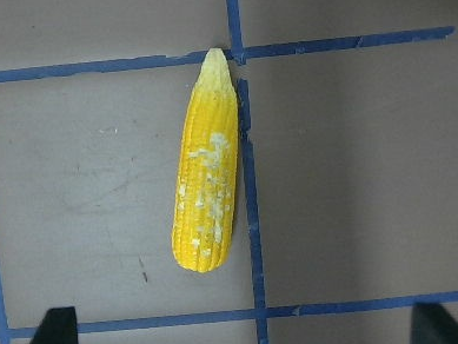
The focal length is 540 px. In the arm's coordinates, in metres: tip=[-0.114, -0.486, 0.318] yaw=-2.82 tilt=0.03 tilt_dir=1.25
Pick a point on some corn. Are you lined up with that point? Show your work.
Corn: at (206, 182)
Spot straight below the gripper: (219, 146)
Error right in the picture: about -0.011 m
Error up in the picture: about -0.029 m
Picture right, in the arm's axes = (cos(yaw), sin(yaw)) = (cos(-2.82), sin(-2.82)) = (-0.949, -0.316)
Picture up, in the arm's axes = (-sin(yaw), cos(yaw)) = (0.316, -0.949)
Move = error right * picture right + error up * picture up = -0.011 * (-0.949, -0.316) + (-0.029) * (0.316, -0.949) = (0.001, 0.031) m
Target = tip + move = (-0.114, -0.486) + (0.001, 0.031) = (-0.113, -0.455) m
Distance to move = sqrt(0.001^2 + 0.031^2) = 0.031 m
Lined up (within 0.02 m)? 0.031 >= 0.02, so no
